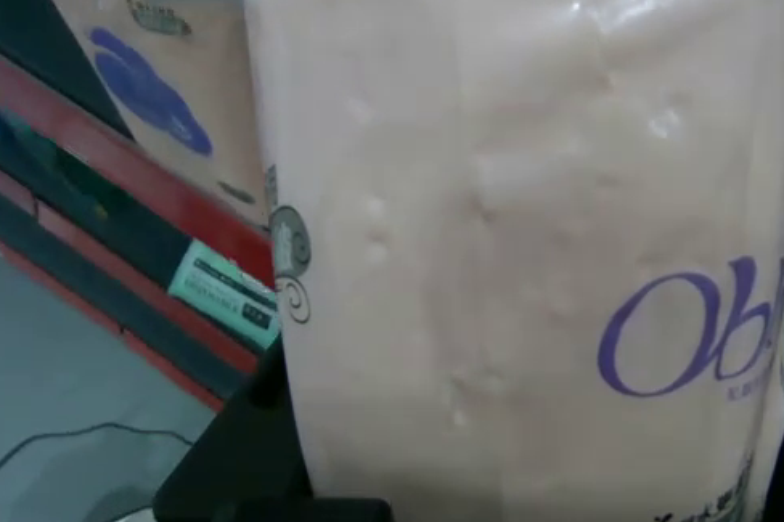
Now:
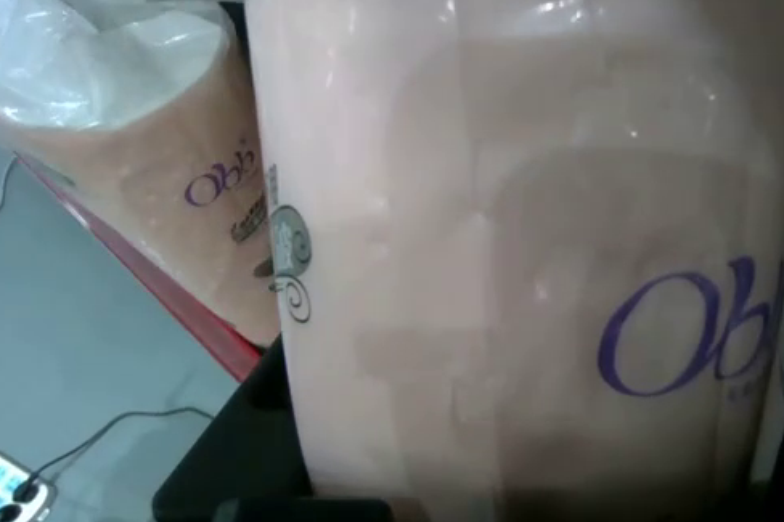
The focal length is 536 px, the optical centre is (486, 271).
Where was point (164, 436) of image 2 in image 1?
[79, 457]
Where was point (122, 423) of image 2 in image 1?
[31, 447]
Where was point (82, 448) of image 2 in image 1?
out of view
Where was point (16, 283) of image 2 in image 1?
out of view
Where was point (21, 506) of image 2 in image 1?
out of view
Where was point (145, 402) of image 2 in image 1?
[57, 421]
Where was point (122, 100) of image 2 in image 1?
out of view
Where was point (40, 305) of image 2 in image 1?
out of view
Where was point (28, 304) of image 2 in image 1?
out of view
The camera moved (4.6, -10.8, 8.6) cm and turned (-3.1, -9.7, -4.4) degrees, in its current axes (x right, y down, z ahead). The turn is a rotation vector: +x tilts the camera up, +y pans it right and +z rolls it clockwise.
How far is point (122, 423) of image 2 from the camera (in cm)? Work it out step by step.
In image 1: (31, 447)
Lens distortion: small
With the camera's turn undone = (31, 447) rotated by (3.1, 9.7, 4.4) degrees = (164, 370)
Shift in y = 370 - 423 = -53 px
Pixels from centre = 370 - 271 = 99 px
Depth = (focal length * move down - pixels from centre * move ahead) / shift = (536 * (-10.8) - 99 * 8.6) / (-53) = (-5788.8 - 851.4) / (-53) = -6640.2 / (-53) = 125.3 cm
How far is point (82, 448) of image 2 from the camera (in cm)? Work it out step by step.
In image 1: out of view, so can't triangulate
Depth ≈ 122.1 cm
